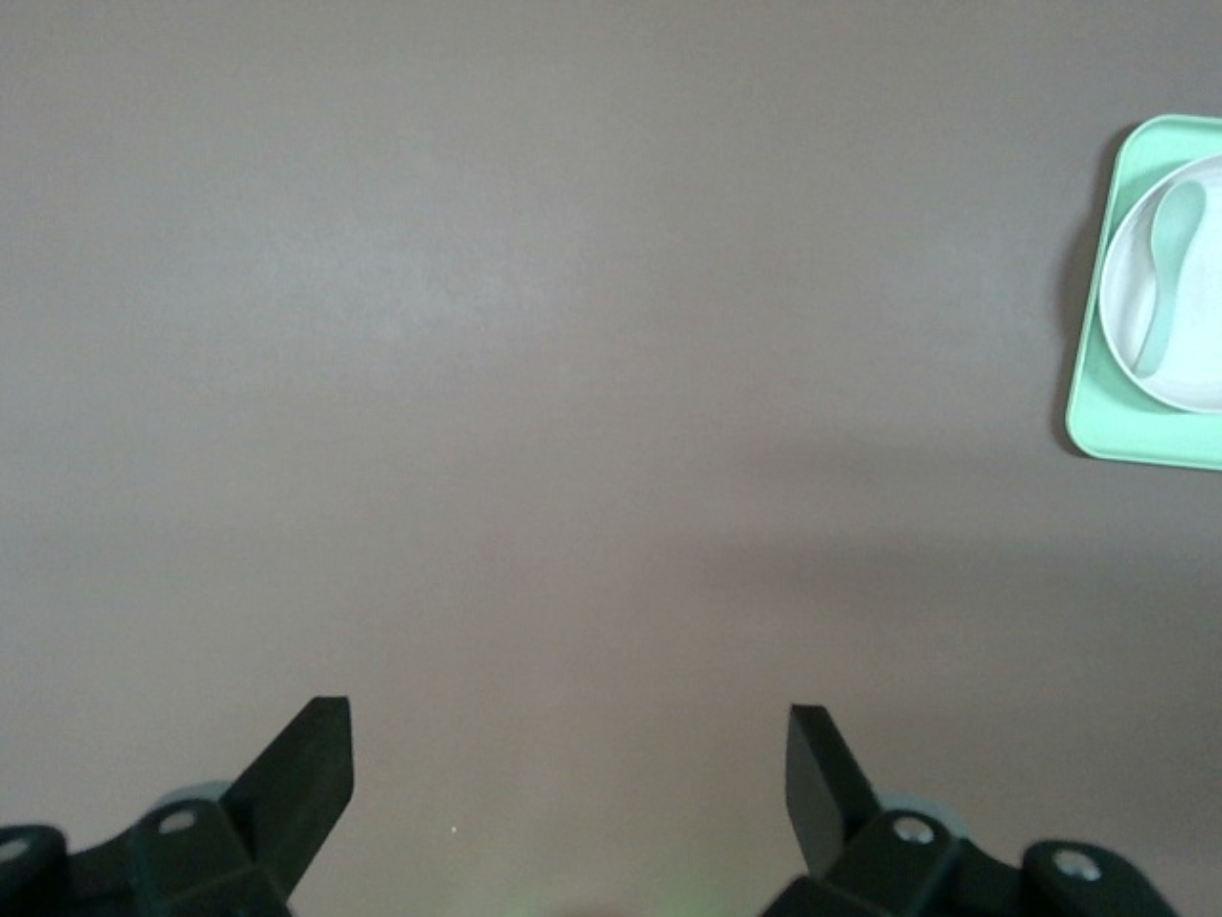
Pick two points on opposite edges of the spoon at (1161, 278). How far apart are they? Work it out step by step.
Physical size ≈ 14.8 cm
Endpoints: (1135, 376), (1188, 180)
Size in pixels = sqrt((1188 - 1135)^2 + (376 - 180)^2) = 203 px
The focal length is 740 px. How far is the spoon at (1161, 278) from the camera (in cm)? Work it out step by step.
Distance = focal length * physical size / size in pixels = 740 * 14.8 / 203 = 54.0 cm
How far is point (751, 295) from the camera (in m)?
0.601
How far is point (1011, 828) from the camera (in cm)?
65.9
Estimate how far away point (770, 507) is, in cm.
62.5
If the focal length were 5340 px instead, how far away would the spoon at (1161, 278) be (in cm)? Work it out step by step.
Distance = focal length * physical size / size in pixels = 5340 * 14.8 / 203 = 389.3 cm
